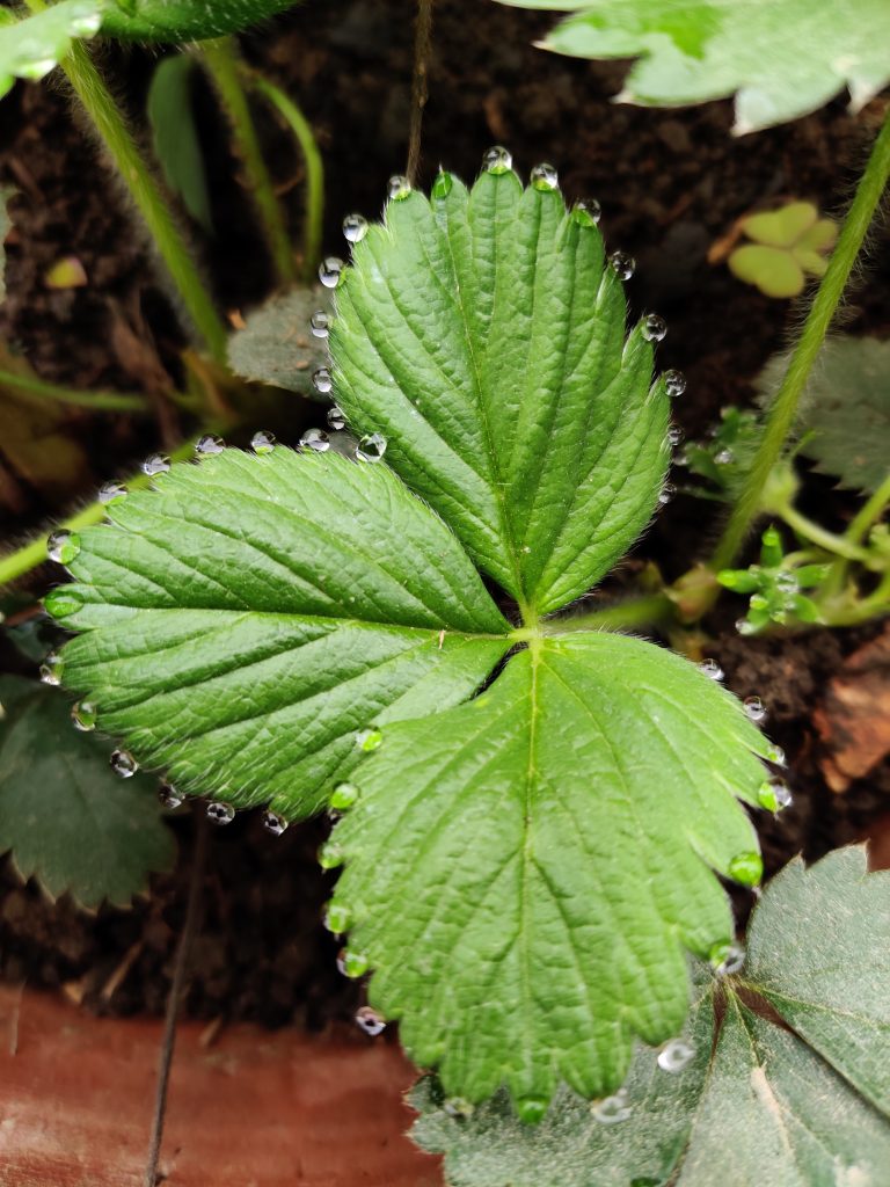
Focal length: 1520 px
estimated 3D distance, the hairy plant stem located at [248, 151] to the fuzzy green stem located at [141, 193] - 36 millimetres
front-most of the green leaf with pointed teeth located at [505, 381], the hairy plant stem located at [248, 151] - the green leaf with pointed teeth
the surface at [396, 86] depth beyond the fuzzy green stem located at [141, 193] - 46 millimetres
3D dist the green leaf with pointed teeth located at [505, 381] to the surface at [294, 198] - 79 millimetres
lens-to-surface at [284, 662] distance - 149 millimetres
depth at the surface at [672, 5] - 129 millimetres
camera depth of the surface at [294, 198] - 218 millimetres
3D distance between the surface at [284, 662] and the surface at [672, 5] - 70 millimetres
